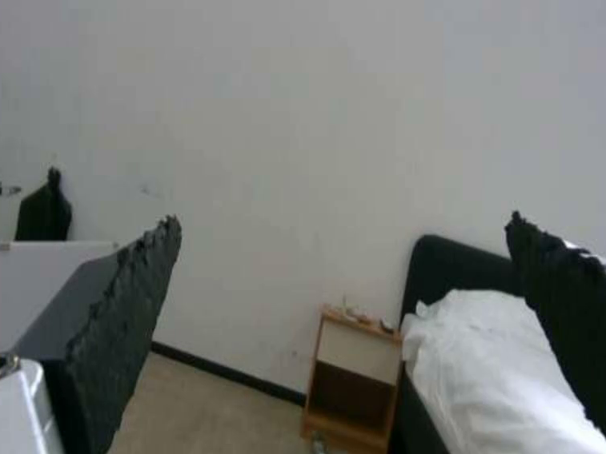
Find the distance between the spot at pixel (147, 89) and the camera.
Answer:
It's about 2188 millimetres away.
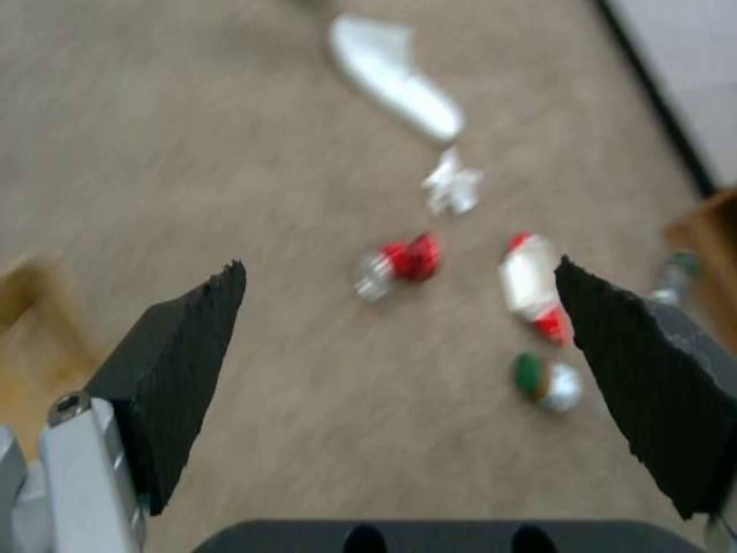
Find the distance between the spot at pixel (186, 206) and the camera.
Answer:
It's about 479 millimetres away.
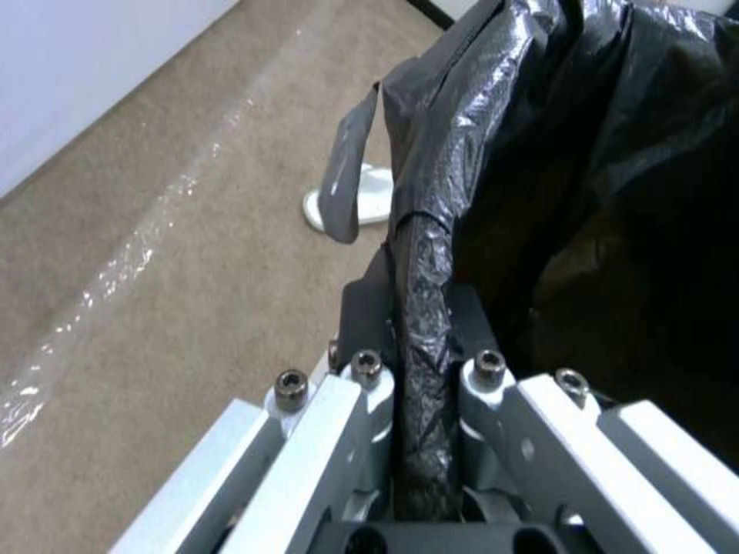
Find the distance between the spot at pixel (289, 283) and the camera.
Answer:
It's about 687 millimetres away.
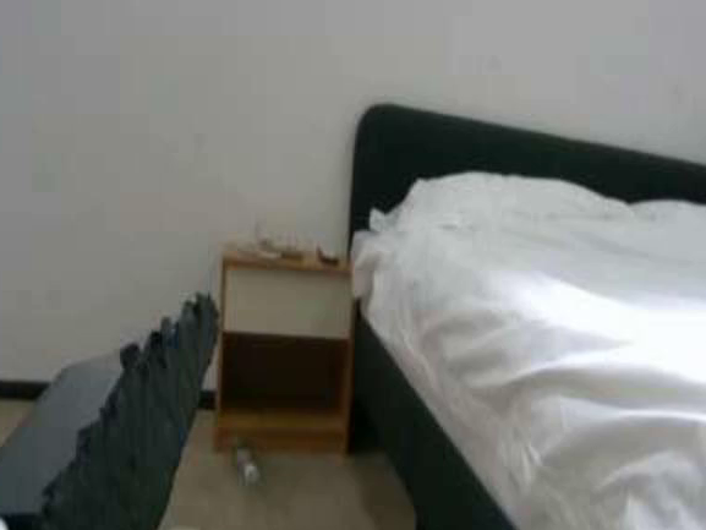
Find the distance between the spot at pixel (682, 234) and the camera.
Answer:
It's about 1728 millimetres away.
